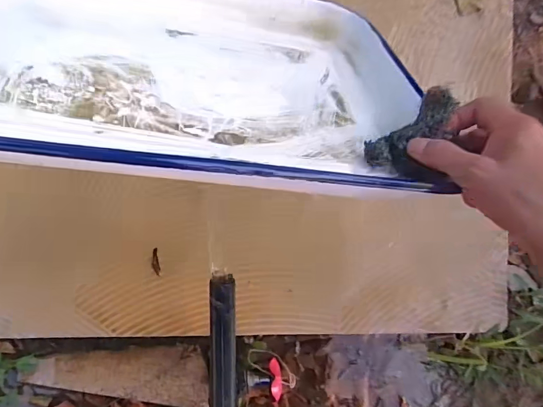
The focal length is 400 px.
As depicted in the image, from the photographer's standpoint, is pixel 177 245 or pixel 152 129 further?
pixel 177 245

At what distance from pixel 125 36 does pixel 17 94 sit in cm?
14.0

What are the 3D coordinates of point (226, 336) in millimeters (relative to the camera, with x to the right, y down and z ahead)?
(-45, 127, 377)

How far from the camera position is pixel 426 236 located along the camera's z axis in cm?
57.3

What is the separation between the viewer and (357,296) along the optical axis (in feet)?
1.803

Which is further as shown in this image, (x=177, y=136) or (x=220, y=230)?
(x=220, y=230)

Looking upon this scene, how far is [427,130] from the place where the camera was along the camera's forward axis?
360 millimetres

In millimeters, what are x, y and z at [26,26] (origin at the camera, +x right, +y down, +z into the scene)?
(-221, -159, 337)

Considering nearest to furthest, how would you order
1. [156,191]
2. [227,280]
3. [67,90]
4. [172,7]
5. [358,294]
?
[67,90] < [227,280] < [172,7] < [156,191] < [358,294]

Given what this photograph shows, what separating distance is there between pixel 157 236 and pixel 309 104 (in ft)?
0.776

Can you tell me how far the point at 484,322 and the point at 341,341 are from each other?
0.179m

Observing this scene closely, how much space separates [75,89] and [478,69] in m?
0.502

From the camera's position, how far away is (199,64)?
0.389m

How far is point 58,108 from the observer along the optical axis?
28.4cm

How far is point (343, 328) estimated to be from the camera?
544mm

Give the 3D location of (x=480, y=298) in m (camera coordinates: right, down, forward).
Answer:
(0.269, 0.127, 0.586)

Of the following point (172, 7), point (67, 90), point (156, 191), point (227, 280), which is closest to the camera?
point (67, 90)

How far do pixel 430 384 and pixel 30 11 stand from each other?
668 mm

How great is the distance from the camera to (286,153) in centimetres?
34.3

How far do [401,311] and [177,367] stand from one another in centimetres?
30.7

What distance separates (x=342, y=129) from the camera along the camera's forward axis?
39.5 cm

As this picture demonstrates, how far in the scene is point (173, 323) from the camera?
491 millimetres

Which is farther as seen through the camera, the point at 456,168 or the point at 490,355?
the point at 490,355
